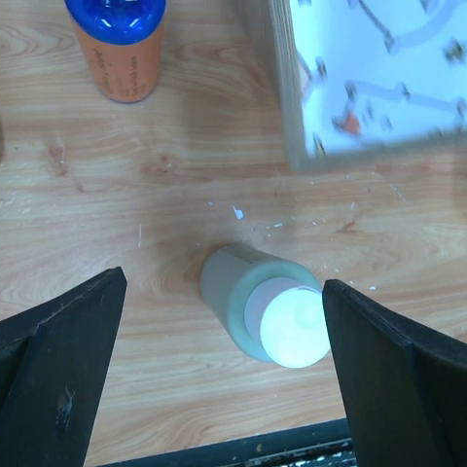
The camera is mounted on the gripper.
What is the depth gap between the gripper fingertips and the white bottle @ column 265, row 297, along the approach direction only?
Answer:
I'd say 0.032 meters.
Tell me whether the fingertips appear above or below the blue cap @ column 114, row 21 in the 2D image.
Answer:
In the 2D image, the fingertips are below the blue cap @ column 114, row 21.
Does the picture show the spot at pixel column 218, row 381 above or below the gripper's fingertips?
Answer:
The spot at pixel column 218, row 381 appears below the gripper's fingertips in the picture.
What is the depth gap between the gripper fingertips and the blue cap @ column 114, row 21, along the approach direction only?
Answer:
I'd say 0.134 meters.
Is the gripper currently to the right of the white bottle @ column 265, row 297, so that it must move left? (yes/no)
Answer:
No.
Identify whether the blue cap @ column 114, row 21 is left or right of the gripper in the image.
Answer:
It's left for the blue cap @ column 114, row 21.
